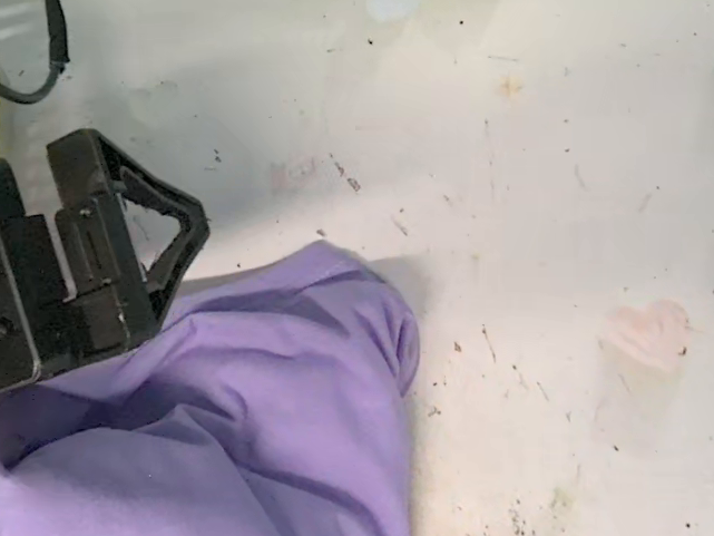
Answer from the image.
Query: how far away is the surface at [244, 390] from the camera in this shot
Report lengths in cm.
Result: 33.7 centimetres
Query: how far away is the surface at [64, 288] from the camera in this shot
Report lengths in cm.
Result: 22.5 centimetres
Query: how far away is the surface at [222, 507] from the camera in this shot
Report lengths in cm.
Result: 28.8 centimetres
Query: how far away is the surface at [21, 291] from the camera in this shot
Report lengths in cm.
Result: 20.9 centimetres
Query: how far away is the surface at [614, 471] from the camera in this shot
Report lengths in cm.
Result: 35.2 centimetres
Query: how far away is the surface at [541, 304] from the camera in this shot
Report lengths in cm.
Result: 38.4 centimetres
